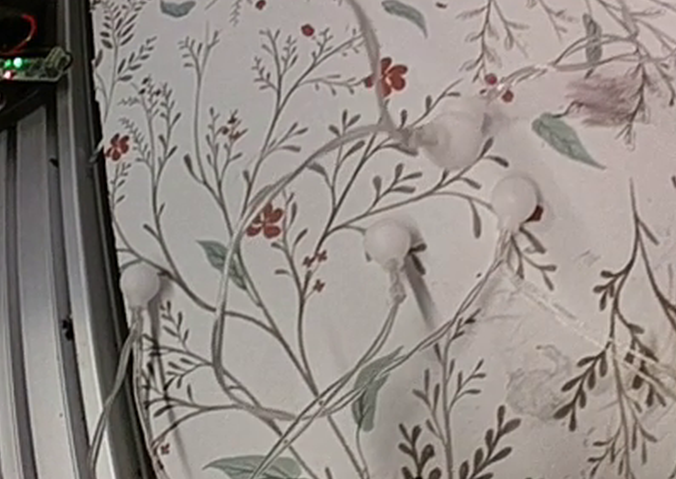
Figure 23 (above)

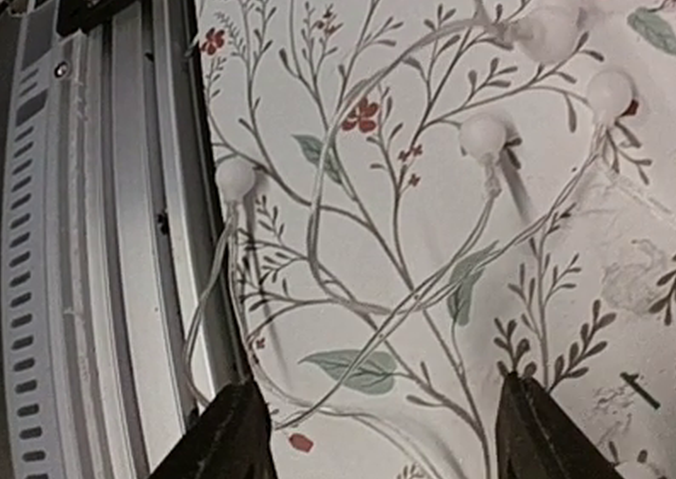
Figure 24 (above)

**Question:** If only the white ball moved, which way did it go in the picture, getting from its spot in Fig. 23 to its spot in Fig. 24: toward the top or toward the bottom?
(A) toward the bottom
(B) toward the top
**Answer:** B

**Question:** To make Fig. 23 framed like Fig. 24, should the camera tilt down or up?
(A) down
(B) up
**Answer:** A

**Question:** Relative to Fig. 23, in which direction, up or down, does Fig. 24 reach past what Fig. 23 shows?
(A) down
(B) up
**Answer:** A

